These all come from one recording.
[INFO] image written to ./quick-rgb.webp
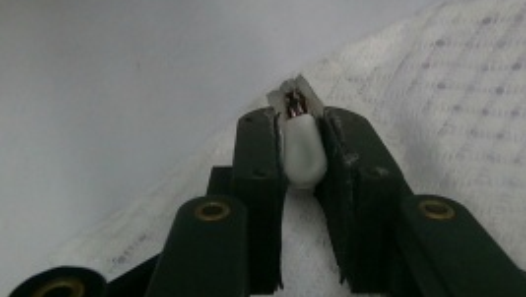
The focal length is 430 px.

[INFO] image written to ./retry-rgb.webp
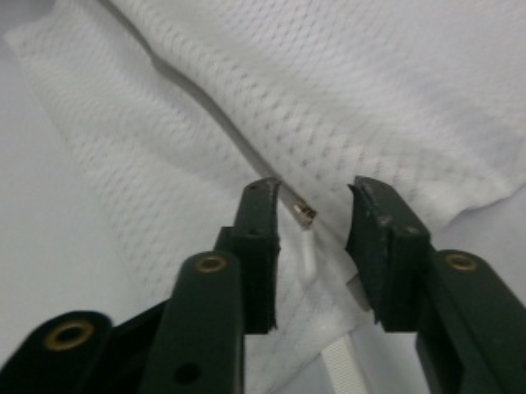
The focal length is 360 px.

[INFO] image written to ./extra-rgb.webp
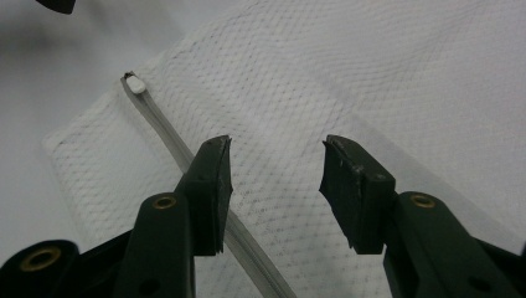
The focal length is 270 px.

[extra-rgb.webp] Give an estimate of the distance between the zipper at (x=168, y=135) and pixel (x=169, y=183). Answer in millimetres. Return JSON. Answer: {"answer_mm": 35}
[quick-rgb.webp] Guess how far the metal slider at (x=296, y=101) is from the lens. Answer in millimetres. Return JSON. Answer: {"answer_mm": 102}
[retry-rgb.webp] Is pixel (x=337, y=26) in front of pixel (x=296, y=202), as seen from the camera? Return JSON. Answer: {"answer": false}
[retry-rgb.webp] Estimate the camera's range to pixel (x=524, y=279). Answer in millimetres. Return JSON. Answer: {"answer_mm": 113}
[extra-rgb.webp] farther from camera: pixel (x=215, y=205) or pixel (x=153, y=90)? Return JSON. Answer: {"answer": "pixel (x=153, y=90)"}
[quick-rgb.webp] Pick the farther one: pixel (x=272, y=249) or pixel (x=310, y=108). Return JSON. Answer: {"answer": "pixel (x=310, y=108)"}
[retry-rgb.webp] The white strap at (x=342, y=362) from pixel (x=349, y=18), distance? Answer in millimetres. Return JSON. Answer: {"answer_mm": 165}
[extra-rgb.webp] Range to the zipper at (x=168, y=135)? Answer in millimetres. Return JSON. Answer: {"answer_mm": 191}
